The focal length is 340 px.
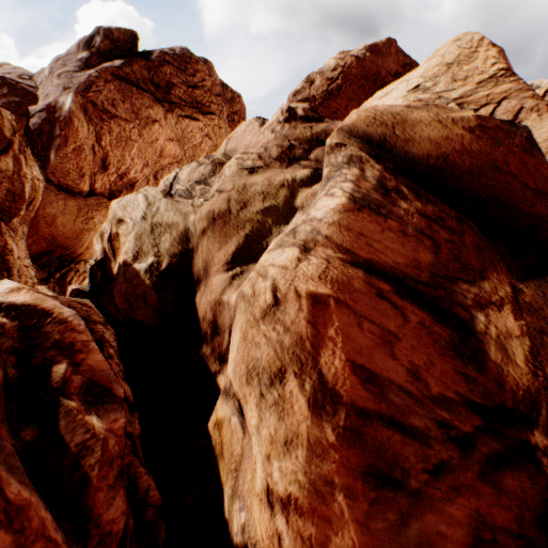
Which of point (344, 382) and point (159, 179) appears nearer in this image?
point (344, 382)

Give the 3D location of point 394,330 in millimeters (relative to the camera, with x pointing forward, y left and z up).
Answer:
(5001, -1781, -827)

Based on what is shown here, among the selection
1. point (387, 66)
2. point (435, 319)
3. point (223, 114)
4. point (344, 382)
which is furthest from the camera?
point (387, 66)

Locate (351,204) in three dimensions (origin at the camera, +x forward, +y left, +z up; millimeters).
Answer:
(6222, -1445, 1283)

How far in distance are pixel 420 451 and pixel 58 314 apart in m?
5.38

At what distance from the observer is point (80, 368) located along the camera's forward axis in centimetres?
488

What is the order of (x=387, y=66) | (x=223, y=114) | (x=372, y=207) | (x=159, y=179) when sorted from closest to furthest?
(x=372, y=207) < (x=159, y=179) < (x=223, y=114) < (x=387, y=66)

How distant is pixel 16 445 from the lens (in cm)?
370

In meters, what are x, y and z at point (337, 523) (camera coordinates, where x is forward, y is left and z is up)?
(3.93, -0.72, -2.82)

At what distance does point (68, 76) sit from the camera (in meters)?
25.4

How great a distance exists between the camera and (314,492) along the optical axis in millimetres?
4008

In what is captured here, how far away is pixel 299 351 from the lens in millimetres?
4475

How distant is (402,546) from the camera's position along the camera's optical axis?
4025 millimetres

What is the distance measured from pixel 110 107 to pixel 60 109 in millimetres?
3238

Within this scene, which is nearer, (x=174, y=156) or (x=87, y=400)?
(x=87, y=400)

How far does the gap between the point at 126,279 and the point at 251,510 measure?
6310mm

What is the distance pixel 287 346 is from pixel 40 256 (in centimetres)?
2599

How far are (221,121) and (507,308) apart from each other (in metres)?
30.1

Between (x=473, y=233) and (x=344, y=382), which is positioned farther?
(x=473, y=233)

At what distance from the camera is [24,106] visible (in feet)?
84.2

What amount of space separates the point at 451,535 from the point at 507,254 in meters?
4.74

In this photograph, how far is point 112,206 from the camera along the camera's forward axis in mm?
11361

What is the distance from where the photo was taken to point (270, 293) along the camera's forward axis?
4.84 meters
